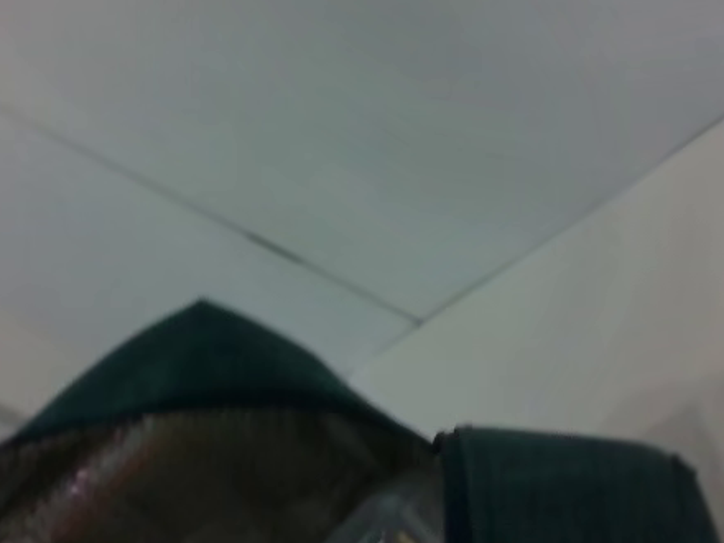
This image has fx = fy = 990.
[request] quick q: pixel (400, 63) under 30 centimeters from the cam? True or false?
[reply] false
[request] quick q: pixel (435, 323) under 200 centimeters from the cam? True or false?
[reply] true
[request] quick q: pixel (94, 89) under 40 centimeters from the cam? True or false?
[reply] false
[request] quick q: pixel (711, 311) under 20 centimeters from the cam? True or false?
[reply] false
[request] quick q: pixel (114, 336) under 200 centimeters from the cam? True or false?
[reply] true
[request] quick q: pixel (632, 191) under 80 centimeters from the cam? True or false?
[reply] true
